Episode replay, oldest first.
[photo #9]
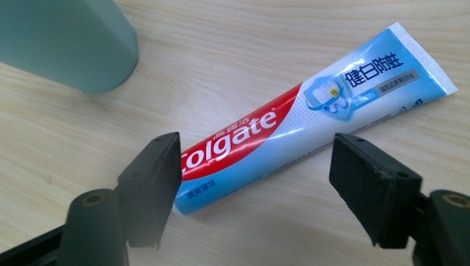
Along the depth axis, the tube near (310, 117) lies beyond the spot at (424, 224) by 3 inches.
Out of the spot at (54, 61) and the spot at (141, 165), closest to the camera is the spot at (141, 165).
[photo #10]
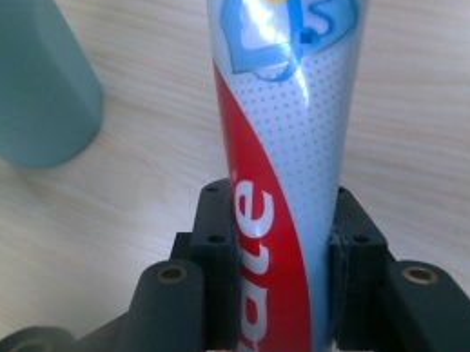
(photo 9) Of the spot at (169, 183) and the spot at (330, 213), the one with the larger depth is the spot at (330, 213).
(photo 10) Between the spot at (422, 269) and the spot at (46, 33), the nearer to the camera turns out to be the spot at (422, 269).
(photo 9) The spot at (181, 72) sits 8 inches from the camera.
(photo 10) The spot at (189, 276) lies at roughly 3 inches from the camera.
